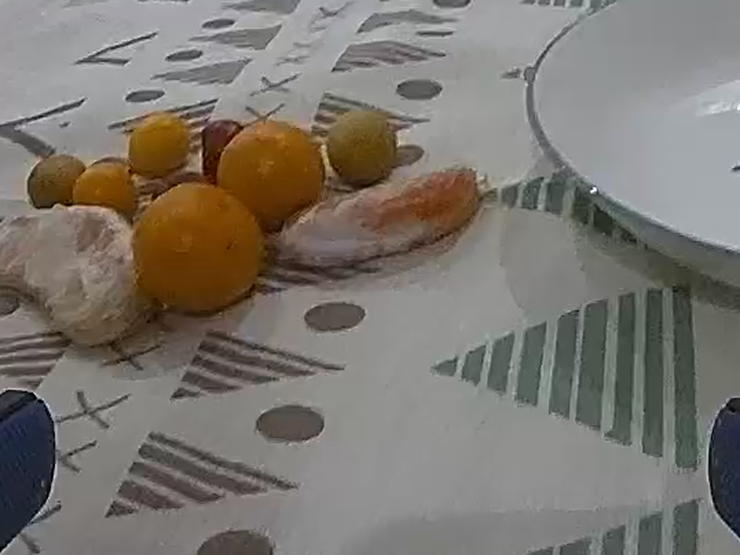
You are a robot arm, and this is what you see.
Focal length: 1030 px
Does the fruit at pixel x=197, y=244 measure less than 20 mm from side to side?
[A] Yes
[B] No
B
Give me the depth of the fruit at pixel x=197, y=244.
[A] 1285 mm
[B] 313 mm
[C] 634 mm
B
